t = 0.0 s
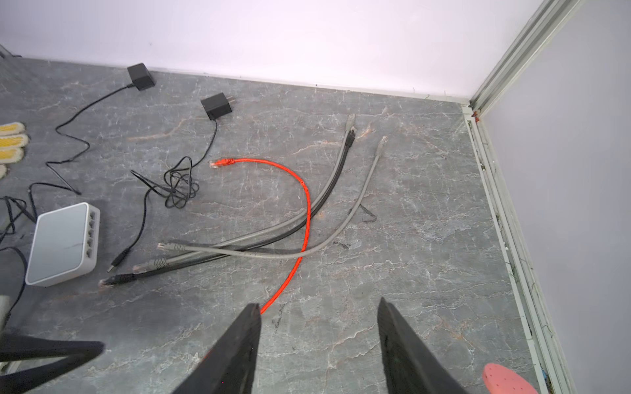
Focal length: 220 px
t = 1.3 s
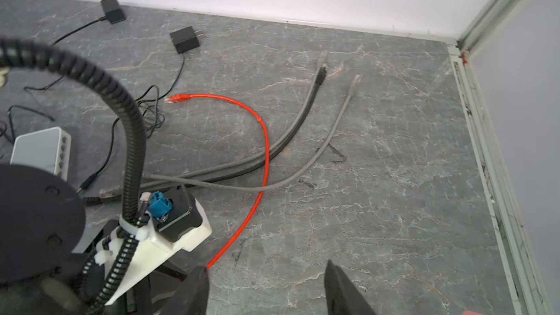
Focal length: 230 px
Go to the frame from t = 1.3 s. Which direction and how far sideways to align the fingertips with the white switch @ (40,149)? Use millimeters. Left: 350 millimetres
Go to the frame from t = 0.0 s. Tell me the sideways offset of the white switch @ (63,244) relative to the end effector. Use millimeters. Left: 369 millimetres
